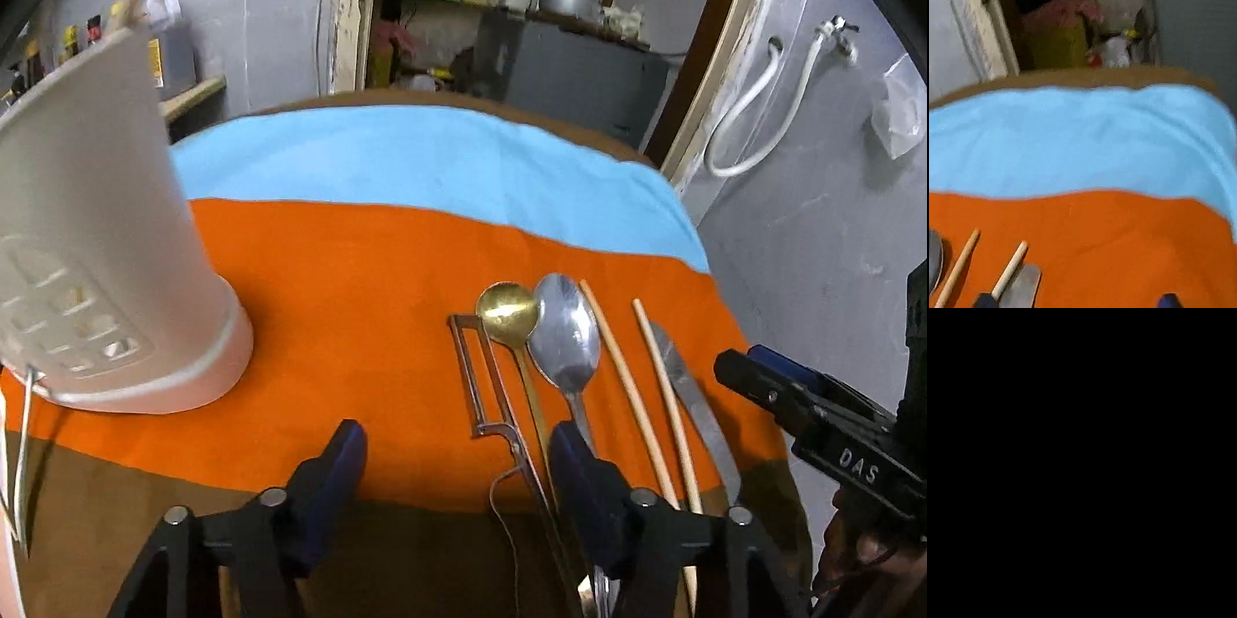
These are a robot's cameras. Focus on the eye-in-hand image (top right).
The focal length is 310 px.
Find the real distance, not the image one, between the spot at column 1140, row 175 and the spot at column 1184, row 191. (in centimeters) I'd say 3.1 cm.
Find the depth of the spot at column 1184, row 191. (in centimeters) I'd say 19.0 cm.
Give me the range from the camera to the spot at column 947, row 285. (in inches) 6.0 in, roughly.
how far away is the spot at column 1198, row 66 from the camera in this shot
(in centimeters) It's about 92.0 cm away.
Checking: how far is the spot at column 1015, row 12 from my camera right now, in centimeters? 70.8 cm from the camera.
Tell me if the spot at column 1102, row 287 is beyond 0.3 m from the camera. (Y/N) N.
